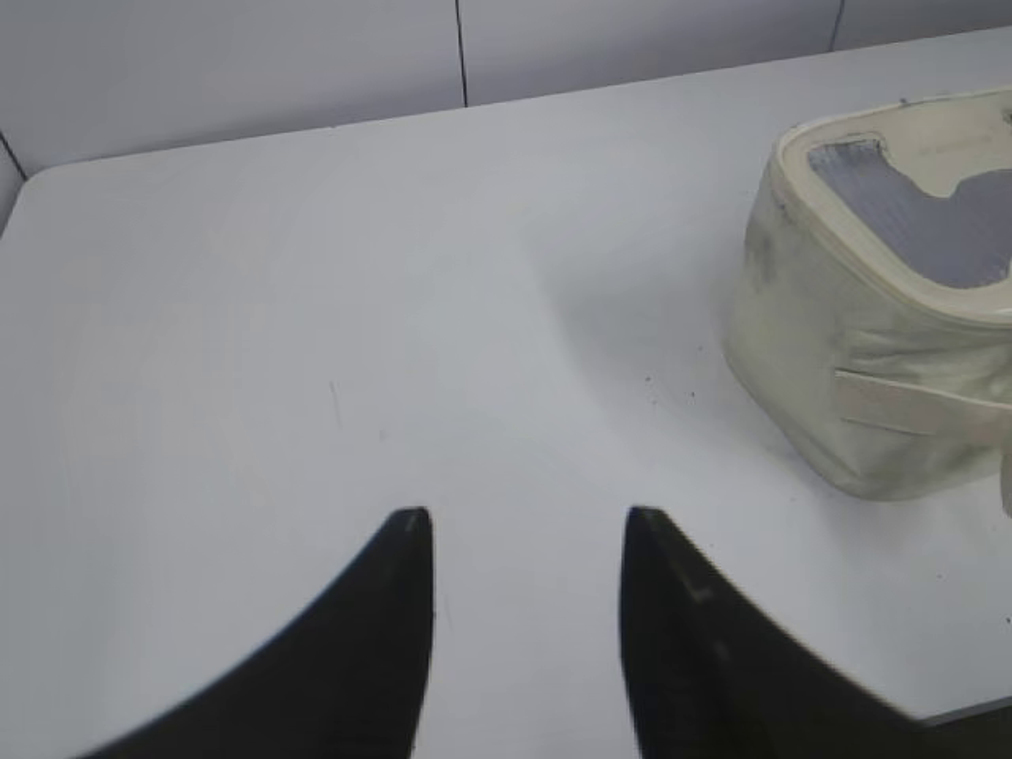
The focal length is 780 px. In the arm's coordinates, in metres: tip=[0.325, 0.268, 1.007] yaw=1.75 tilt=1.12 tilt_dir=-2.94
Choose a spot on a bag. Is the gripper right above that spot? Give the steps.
Bag: at (870, 336)
Where the gripper would land: below the image
Error right in the image ≈ 0.150 m
Error up in the image ≈ 0.186 m
Image right, in the arm's axes = (cos(yaw), sin(yaw)) = (cos(1.75), sin(1.75)) = (-0.178, 0.984)
Image up, in the arm's axes = (-sin(yaw), cos(yaw)) = (-0.984, -0.178)
Move = error right × image right + error up × image up = 0.150 × (-0.178, 0.984) + 0.186 × (-0.984, -0.178) = (-0.210, 0.114) m
Goal = tip + move = (0.325, 0.268) + (-0.210, 0.114) = (0.115, 0.382) m
Distance to move = √((-0.210)² + 0.114²) = 0.239 m
Lined up (within 0.02 m)? 0.239 ≥ 0.02, so no
